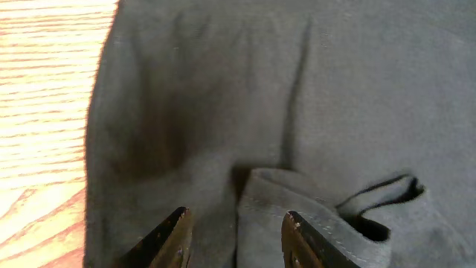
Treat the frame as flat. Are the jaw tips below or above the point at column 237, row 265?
The jaw tips appear above the point at column 237, row 265 in the frame.
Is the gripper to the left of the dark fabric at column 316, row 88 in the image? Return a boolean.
true
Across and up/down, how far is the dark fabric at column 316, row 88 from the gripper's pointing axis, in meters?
Move the gripper 0.048 meters to the right and 0.032 meters up.
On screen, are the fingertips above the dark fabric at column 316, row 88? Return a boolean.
False.
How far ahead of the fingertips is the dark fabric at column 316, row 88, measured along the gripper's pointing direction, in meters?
Close to 0.076 meters.
